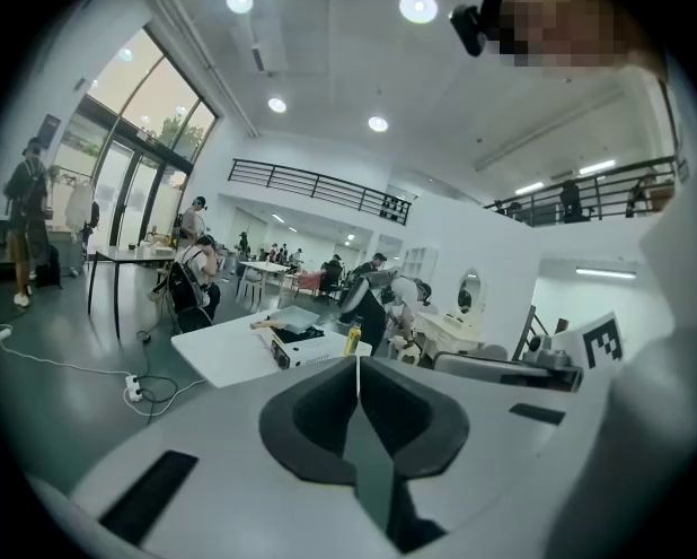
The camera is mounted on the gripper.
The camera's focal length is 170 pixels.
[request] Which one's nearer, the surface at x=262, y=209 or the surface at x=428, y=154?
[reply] The surface at x=428, y=154
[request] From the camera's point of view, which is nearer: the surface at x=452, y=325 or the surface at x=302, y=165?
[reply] The surface at x=452, y=325
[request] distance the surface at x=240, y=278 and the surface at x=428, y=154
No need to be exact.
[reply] 19 ft
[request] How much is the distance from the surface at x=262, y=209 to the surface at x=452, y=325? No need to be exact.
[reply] 19 ft
